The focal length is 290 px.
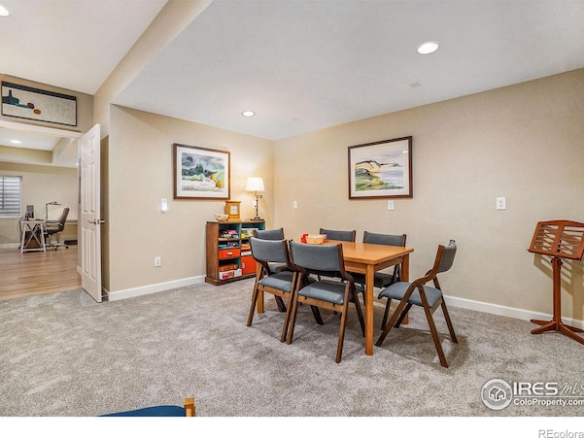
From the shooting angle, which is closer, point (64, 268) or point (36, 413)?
point (36, 413)

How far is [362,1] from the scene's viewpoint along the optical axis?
1698 mm

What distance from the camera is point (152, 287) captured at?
3671mm

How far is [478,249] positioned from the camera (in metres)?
3.03

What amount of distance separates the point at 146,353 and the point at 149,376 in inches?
13.5

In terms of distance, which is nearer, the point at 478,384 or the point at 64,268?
the point at 478,384

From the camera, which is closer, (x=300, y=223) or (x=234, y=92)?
(x=234, y=92)

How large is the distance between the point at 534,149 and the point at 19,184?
36.2 ft

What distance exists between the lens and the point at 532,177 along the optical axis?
272 cm

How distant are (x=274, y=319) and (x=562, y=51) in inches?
127

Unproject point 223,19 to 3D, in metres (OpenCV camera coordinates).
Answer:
(-0.44, -1.28, 1.86)

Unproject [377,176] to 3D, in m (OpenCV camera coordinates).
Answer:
(1.10, -0.55, 3.73)

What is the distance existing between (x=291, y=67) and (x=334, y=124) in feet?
5.84

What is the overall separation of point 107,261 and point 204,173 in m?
1.69

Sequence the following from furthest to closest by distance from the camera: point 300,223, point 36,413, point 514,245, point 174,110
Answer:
1. point 300,223
2. point 174,110
3. point 514,245
4. point 36,413

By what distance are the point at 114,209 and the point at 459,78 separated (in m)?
3.89

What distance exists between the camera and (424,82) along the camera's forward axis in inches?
109

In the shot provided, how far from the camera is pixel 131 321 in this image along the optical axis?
8.89 feet

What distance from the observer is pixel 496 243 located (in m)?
2.92

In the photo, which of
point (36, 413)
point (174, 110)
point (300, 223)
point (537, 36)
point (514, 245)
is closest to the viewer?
point (36, 413)

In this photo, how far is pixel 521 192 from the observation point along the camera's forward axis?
2.78 metres

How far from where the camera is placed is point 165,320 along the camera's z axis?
2.74 meters

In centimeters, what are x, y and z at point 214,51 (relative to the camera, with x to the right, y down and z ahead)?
(-61, -130, 224)
